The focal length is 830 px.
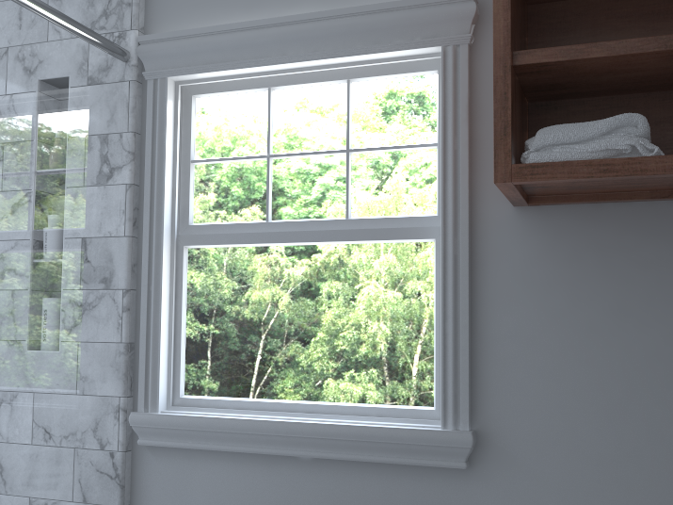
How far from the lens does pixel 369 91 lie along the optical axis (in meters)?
16.0

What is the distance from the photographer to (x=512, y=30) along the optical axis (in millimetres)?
1909

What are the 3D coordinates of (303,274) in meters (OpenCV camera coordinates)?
(-0.60, 0.40, 15.01)

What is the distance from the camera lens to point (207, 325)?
14.8 m

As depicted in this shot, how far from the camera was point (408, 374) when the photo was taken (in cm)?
1437

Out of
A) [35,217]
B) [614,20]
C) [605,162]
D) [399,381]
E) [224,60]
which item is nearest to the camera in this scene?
[605,162]

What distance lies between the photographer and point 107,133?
19.9 feet

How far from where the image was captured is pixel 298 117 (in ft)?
52.2

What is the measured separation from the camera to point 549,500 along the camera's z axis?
210 cm

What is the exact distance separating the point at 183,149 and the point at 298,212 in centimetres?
1280

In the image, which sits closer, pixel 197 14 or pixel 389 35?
pixel 389 35

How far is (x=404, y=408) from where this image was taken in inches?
89.7

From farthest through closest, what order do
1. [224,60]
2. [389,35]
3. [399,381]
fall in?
[399,381], [224,60], [389,35]

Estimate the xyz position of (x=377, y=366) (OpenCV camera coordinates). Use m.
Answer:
(0.71, 1.96, 14.47)

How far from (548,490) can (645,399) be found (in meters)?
0.33

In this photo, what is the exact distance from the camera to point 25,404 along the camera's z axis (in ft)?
15.3

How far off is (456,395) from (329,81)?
98cm

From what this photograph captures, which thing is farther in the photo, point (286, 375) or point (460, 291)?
point (286, 375)

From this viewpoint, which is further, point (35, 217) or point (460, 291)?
point (35, 217)

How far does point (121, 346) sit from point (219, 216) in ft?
42.9

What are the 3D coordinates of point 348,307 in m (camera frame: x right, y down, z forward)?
(0.21, 0.98, 14.81)

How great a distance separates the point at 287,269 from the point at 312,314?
93 cm

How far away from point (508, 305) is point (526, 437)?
0.34 meters
